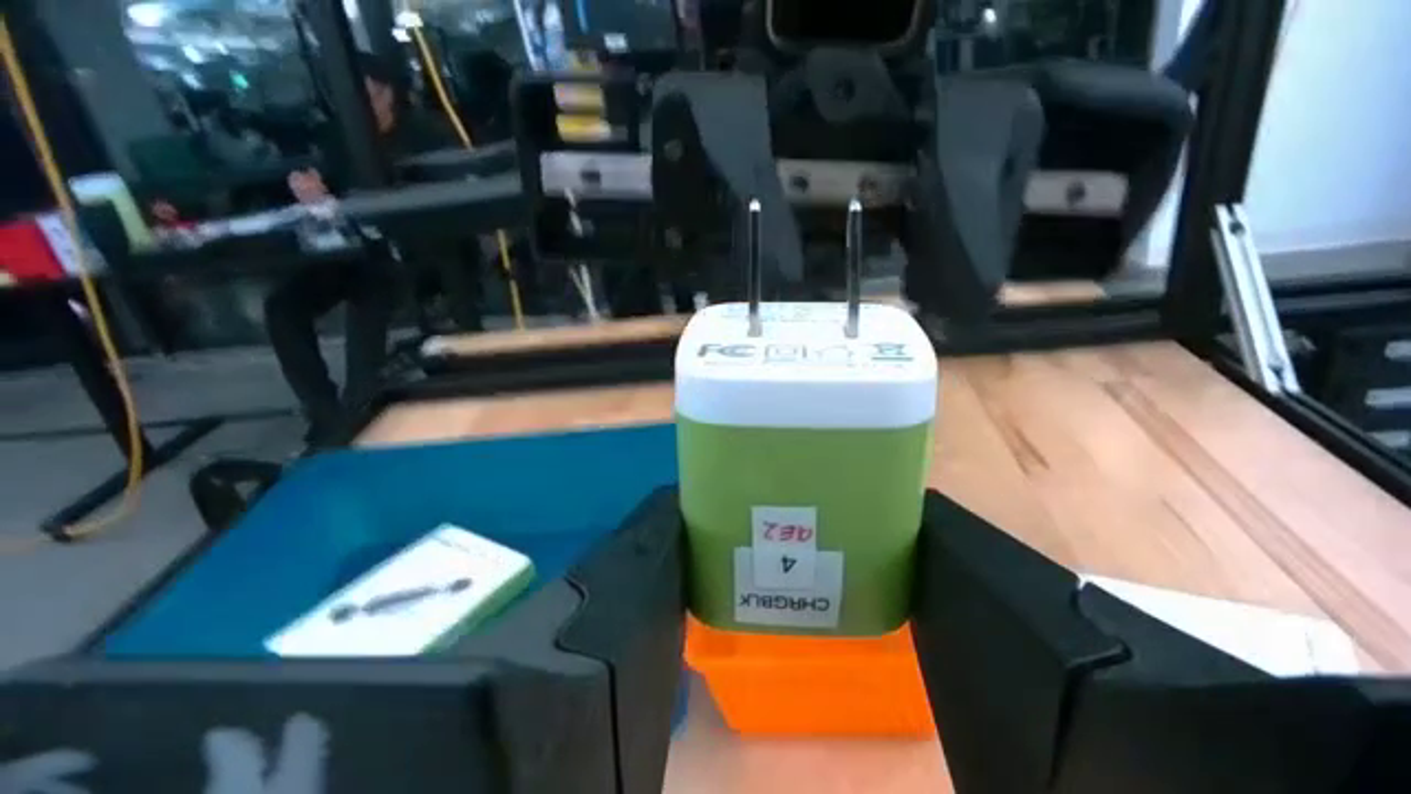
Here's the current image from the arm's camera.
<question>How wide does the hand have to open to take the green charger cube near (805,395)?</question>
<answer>3.0 cm</answer>
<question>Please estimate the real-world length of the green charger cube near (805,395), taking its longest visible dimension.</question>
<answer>4.4 cm</answer>
